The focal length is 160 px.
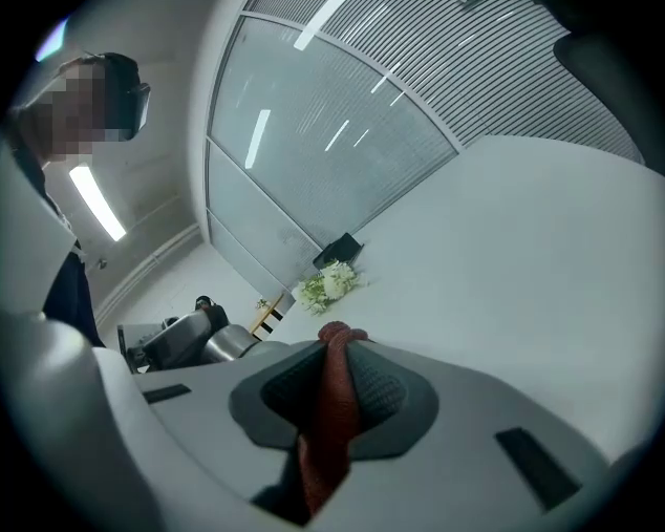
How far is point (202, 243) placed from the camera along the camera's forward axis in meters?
2.581

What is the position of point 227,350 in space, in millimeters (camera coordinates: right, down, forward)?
(-81, 65, 101)

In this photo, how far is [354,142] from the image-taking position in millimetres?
674

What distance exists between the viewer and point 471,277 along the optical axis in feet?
0.436

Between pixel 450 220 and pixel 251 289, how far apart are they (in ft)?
9.866

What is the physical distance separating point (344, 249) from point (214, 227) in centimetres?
244.5

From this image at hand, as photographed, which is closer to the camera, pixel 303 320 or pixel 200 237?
pixel 303 320

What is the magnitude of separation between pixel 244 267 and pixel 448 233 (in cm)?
265.2

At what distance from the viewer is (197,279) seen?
7.500ft

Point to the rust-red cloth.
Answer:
(330, 417)

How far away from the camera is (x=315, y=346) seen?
0.097m

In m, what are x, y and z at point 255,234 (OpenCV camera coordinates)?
(-0.843, -0.342, 1.621)

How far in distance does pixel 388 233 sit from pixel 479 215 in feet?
0.945

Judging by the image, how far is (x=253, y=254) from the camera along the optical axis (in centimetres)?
193.0

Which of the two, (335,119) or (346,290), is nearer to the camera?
(346,290)

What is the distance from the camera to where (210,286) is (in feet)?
7.705

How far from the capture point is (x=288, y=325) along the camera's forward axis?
0.543m
